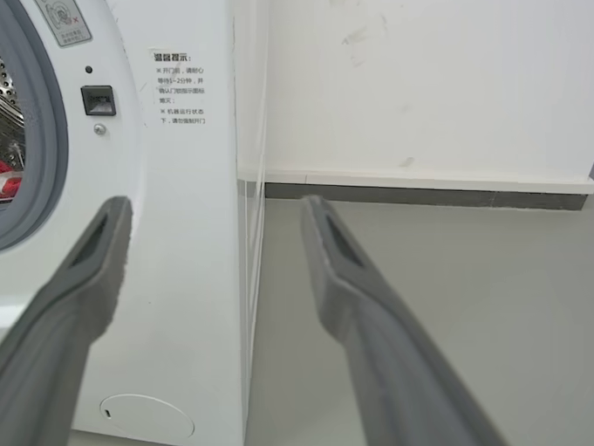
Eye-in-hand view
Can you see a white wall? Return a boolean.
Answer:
True
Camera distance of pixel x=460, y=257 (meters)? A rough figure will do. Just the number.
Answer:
0.90
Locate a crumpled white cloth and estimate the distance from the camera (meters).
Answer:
Not in the image
